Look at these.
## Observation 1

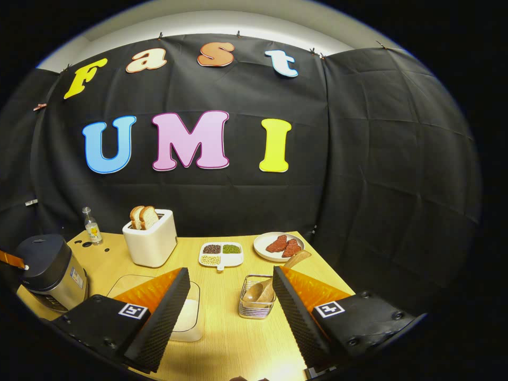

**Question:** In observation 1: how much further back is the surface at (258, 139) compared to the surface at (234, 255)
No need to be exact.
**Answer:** 267mm.

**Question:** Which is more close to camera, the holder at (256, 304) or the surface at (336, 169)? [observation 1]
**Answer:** The holder at (256, 304).

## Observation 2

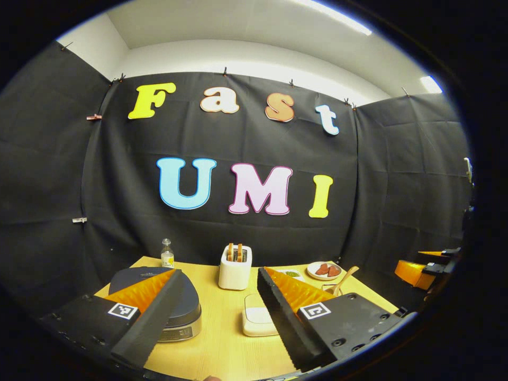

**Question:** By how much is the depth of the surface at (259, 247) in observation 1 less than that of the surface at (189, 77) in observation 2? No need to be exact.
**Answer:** 252mm.

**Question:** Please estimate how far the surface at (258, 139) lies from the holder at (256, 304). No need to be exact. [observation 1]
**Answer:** 777mm.

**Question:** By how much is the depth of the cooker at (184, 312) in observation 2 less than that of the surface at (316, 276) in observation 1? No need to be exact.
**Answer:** 194mm.

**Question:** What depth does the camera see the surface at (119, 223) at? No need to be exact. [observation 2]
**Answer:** 707mm.

